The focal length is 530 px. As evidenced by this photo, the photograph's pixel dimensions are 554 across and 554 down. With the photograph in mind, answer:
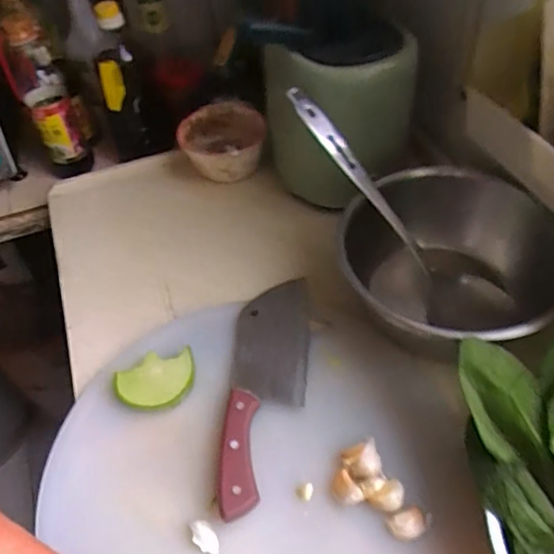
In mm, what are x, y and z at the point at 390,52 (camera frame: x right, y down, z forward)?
(121, -239, 566)

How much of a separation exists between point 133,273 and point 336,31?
38.2 cm

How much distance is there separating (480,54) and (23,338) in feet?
3.060

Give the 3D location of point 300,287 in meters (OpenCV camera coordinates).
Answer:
(0.027, 0.012, 0.611)

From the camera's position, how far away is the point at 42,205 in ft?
2.658

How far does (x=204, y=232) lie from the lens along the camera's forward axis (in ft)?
2.297

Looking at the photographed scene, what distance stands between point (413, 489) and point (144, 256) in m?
0.421

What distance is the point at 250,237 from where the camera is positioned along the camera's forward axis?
2.219 feet

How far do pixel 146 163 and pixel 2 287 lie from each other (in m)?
0.421

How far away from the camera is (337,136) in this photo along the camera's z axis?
599 millimetres

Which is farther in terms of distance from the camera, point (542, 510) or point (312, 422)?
point (312, 422)

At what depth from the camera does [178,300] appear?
2.076 feet

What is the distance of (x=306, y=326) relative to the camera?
0.583 meters

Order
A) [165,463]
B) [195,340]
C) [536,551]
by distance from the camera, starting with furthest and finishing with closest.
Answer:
[195,340] > [165,463] > [536,551]

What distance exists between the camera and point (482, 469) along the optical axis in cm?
41.0

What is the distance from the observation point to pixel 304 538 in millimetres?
446

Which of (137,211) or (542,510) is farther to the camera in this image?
(137,211)

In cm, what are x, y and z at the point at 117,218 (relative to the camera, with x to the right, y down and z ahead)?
(-21.8, -8.0, 72.6)

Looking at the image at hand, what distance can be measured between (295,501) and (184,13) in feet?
3.091

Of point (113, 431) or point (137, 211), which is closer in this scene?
point (113, 431)

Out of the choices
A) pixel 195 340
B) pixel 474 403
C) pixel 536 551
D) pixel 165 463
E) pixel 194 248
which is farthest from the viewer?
pixel 194 248

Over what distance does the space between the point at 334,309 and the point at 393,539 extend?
0.782ft

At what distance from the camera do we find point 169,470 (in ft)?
1.589
